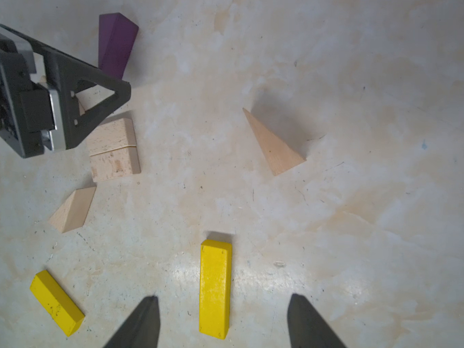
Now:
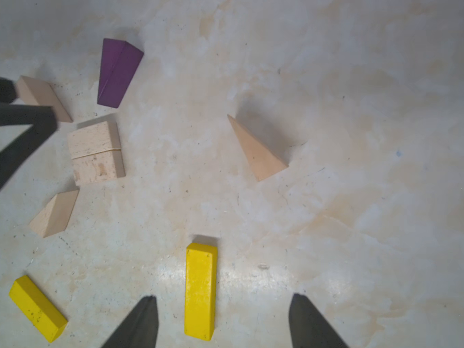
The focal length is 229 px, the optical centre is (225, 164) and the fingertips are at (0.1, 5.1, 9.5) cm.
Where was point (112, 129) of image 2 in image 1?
[128, 126]
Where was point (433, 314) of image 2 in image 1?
out of view
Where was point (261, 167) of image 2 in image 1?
[278, 161]
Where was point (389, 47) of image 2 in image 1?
[413, 33]
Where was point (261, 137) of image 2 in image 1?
[278, 130]
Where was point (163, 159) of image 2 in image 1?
[177, 155]
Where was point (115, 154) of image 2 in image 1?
[131, 150]
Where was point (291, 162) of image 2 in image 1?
[308, 156]
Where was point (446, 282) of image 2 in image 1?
out of view
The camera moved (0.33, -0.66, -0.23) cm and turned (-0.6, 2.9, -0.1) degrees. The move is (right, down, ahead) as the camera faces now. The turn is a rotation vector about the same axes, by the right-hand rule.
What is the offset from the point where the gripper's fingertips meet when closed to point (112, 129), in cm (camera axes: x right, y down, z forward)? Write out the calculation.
In image 1: (128, 126)
Lens distortion: small
Without the rotation = (128, 126) rotated by (0.6, -2.9, 0.1) degrees = (114, 122)
Shift in y = 122 - 129 = -7 px, too small to triangulate
Estimated depth ~ 24.9 cm
Right of the camera ~ -12.3 cm
Down from the camera ~ -3.5 cm
From the fingertips = (right, down, depth) - fingertips = (-12.3, -3.5, 24.9) - (0.1, 5.1, 9.5) = (-12.4, -8.6, 15.4) cm
Would closing now pinch that exact spot? no
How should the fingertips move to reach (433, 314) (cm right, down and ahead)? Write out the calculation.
In image 1: out of view, so can't triangulate
Estimated depth ~ 18.6 cm
Right of the camera ~ 17.0 cm
Down from the camera ~ 11.4 cm
From the fingertips = (right, down, depth) - fingertips = (17.0, 11.4, 18.6) - (0.1, 5.1, 9.5) = (16.9, 6.3, 9.1) cm
Would closing now pinch that exact spot? no
